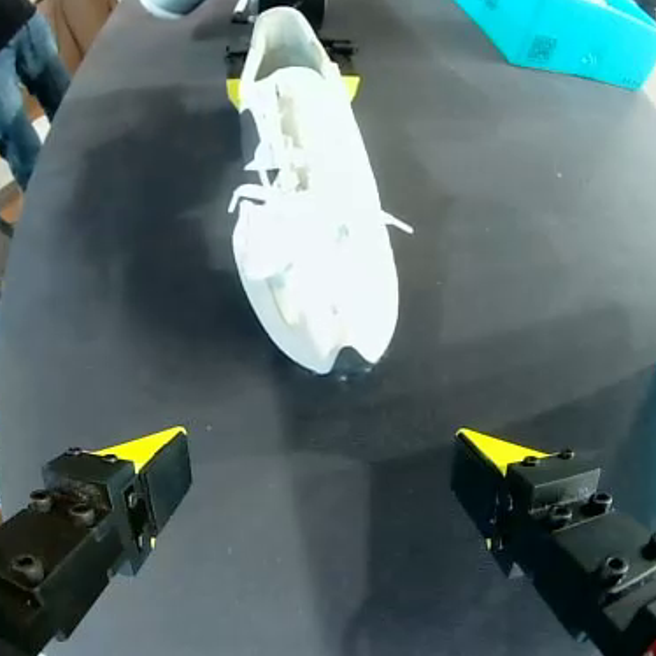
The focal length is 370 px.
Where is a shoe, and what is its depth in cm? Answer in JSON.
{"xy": [314, 256], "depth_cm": 21.3}
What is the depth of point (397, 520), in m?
0.217
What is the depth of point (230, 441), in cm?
23.9
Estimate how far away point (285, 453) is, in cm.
23.6
